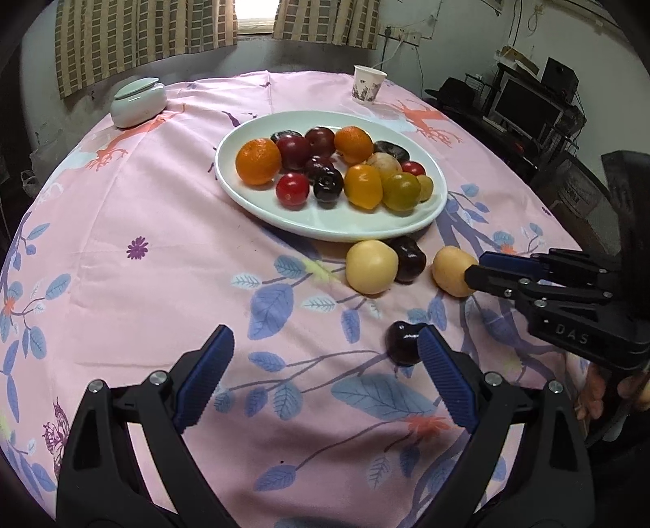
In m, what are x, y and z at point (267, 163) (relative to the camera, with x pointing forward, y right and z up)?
(0.218, -0.054, 0.089)

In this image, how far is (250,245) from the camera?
201 millimetres

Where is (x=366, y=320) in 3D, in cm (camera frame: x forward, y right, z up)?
(16.8, 2.9, -4.3)

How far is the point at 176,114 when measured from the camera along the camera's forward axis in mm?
370

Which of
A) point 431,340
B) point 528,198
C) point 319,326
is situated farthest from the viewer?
point 528,198

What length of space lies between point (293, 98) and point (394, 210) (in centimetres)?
38.2

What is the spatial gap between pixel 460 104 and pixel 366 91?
93.8cm

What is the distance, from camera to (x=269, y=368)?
0.14 meters

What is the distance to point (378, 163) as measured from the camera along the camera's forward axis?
244 millimetres

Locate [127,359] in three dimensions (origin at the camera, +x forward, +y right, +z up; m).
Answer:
(0.126, -0.141, -0.072)

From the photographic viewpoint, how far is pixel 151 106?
35.1cm

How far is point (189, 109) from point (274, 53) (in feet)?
2.57

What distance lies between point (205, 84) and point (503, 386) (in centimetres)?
77.0

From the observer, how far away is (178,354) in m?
0.14

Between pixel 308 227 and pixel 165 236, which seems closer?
pixel 308 227

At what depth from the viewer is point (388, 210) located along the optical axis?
0.24 meters

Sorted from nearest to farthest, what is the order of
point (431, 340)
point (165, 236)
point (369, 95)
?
point (431, 340) → point (165, 236) → point (369, 95)

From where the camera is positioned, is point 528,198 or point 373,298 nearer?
point 373,298

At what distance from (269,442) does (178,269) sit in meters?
0.15

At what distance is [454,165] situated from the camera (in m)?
0.34

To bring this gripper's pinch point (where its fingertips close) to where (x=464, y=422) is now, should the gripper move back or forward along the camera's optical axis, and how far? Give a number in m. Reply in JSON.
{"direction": "back", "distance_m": 0.069}

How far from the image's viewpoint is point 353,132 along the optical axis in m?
0.24

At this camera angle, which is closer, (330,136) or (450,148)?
(330,136)

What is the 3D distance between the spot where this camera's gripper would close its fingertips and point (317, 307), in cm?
4.3

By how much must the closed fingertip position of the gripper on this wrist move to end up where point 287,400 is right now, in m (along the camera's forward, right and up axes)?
(0.001, -0.023, -0.051)

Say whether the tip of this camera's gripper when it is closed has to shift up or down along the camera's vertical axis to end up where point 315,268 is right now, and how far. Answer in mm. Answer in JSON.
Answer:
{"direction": "up", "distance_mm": 27}

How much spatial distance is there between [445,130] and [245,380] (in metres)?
0.53
